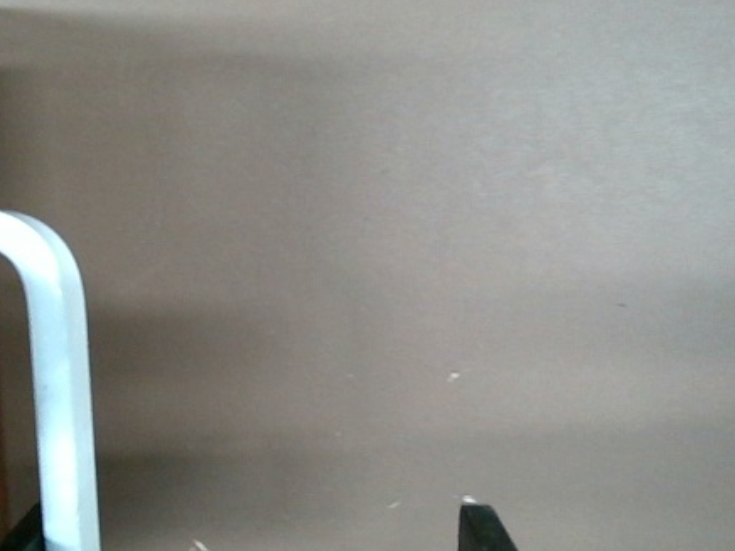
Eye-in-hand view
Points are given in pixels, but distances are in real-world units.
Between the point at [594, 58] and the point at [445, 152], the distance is 71 millimeters.
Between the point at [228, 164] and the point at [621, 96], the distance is 165 millimeters.
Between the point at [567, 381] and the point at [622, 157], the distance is 97 millimeters.
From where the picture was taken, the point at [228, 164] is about 274 millimeters away.
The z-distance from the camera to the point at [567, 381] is 288 millimeters.
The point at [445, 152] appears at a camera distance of 279 millimeters.
